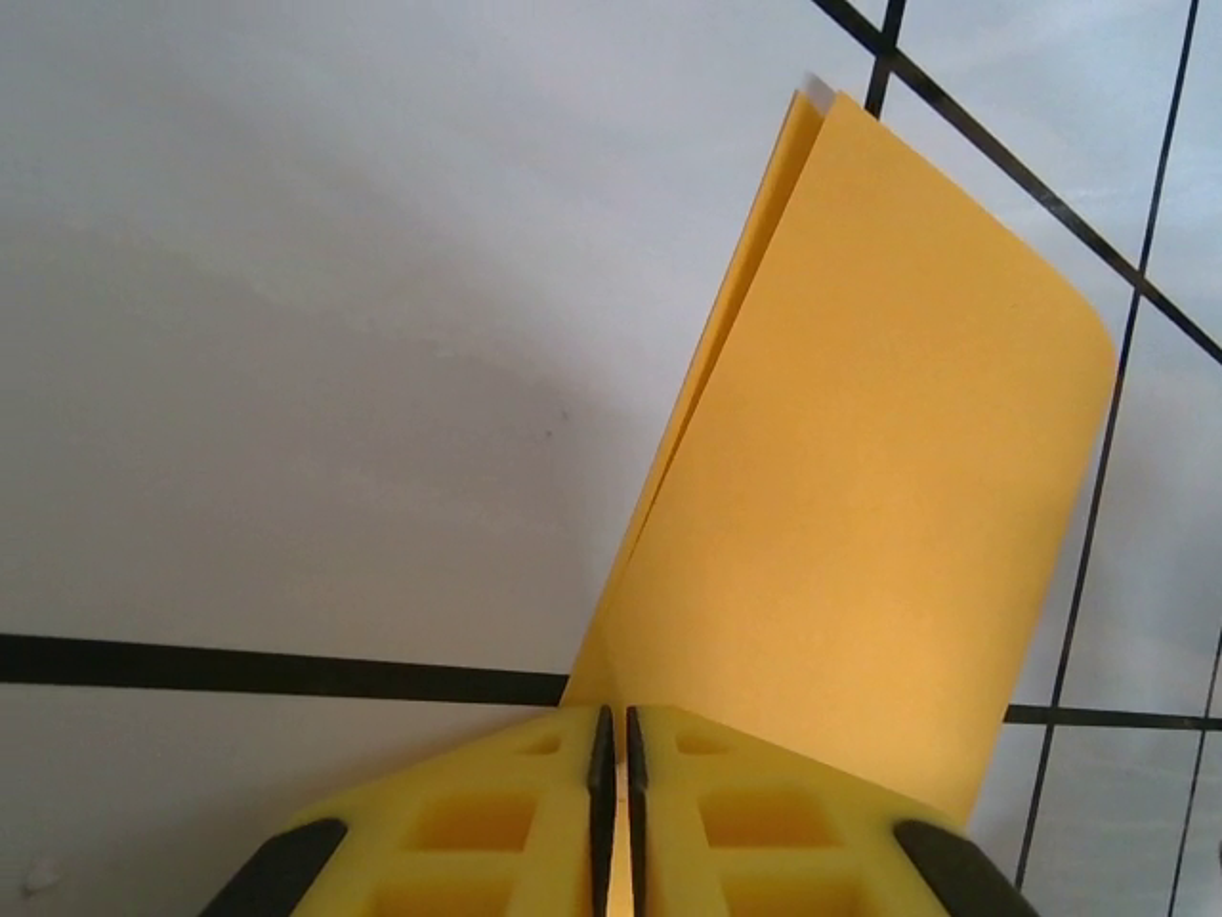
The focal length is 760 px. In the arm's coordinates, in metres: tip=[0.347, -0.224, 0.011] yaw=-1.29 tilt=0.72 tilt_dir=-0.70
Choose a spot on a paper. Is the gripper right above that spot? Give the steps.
Paper: pixel (860, 537)
Spot straight below the gripper: (607, 731)
Offset right in the picture ≈ 0.050 m
Offset up in the picture ≈ 0.020 m
Picture right, in the arm's axes = (cos(yaw), sin(yaw)) = (cos(-1.29), sin(-1.29)) = (0.277, -0.961)
Picture up, in the arm's axes = (-sin(yaw), cos(yaw)) = (0.961, 0.277)
Move = offset right * picture right + offset up * picture up = 0.050 * (0.277, -0.961) + 0.020 * (0.961, 0.277) = (0.033, -0.043) m
New position = tip + move = (0.347, -0.224) + (0.033, -0.043) = (0.380, -0.267) m
Distance to move = sqrt(0.033^2 + (-0.043)^2) = 0.054 m
Lined up (within 0.02 m)? 0.054 >= 0.02, so no
